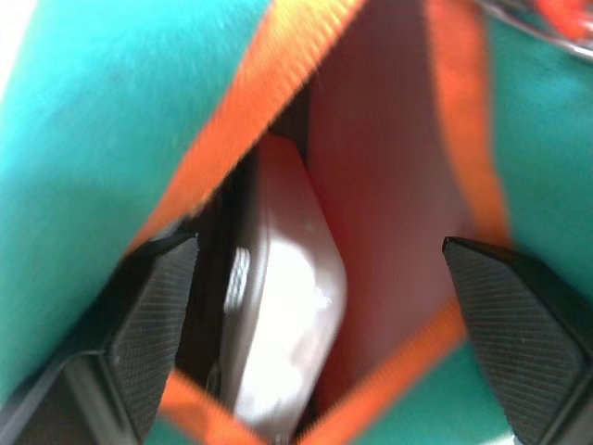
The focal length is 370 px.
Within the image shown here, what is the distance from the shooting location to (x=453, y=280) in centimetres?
9.2

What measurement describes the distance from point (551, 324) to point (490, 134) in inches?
1.52

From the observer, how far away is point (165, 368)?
0.077m

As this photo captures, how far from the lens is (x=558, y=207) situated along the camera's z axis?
3.02 inches

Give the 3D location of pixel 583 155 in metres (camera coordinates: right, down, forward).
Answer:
(0.056, -0.013, 0.070)

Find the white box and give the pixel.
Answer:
(283, 315)

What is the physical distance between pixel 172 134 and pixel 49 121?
0.020 metres

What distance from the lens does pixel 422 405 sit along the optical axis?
0.098 metres

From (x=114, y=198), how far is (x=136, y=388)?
34 millimetres

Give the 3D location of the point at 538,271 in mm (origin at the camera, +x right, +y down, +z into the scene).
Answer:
(49, 10, 73)

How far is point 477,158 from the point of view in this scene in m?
0.082

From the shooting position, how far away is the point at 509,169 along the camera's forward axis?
0.077m

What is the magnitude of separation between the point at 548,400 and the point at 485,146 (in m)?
0.050

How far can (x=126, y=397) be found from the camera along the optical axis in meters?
0.063

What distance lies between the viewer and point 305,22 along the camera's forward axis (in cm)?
6.6
